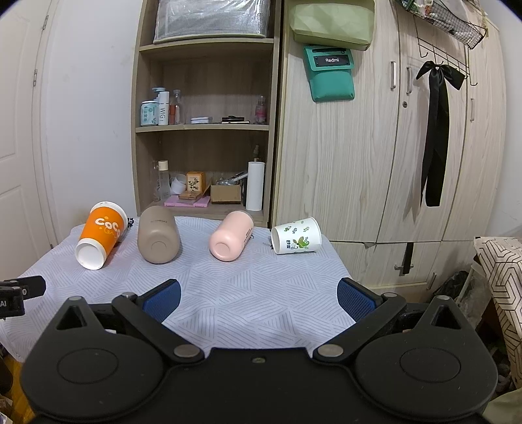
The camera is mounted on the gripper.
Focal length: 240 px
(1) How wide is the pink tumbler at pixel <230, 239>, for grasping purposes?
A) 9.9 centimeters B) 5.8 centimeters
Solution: B
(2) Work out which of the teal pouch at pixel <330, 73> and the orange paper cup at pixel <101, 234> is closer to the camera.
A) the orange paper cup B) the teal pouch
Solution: A
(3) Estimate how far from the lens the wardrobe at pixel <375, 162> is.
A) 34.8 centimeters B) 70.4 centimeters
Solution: B
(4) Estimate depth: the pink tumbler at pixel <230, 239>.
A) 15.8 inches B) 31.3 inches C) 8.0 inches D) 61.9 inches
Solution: A
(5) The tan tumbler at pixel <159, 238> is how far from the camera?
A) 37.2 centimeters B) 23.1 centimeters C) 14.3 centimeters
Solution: A
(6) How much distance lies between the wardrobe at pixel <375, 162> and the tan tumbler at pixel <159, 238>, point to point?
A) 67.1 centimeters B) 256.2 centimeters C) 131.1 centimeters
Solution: A
